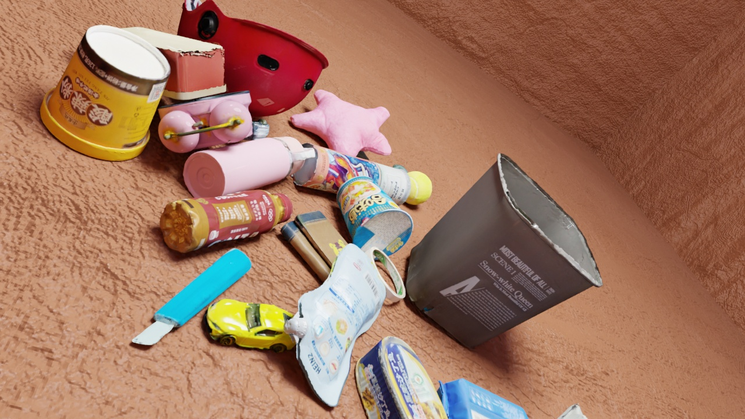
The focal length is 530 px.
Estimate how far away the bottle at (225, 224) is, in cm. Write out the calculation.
Edge pixels: (160, 231), (290, 200)
True size ≈ 15.9 cm
Size in the image = √((290 - 160)² + (231 - 200)²) = 134 px
Depth = focal length × true size / size in the image = 530 × 15.9 / 134 = 62.9 cm
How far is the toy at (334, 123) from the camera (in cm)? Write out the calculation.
Edge pixels: (289, 119), (391, 148)
True size ≈ 19.7 cm
Size in the image = √((391 - 289)² + (148 - 119)²) = 106 px
Depth = focal length × true size / size in the image = 530 × 19.7 / 106 = 98.5 cm
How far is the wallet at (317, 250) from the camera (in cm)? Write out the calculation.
Edge pixels: (283, 225), (327, 277)
True size ≈ 9.3 cm
Size in the image = √((327 - 283)² + (277 - 225)²) = 68 px
Depth = focal length × true size / size in the image = 530 × 9.3 / 68 = 72.5 cm
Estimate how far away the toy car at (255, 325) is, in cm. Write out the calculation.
Edge pixels: (207, 325), (291, 337)
True size ≈ 8.9 cm
Size in the image = √((291 - 207)² + (337 - 325)²) = 85 px
Depth = focal length × true size / size in the image = 530 × 8.9 / 85 = 55.5 cm
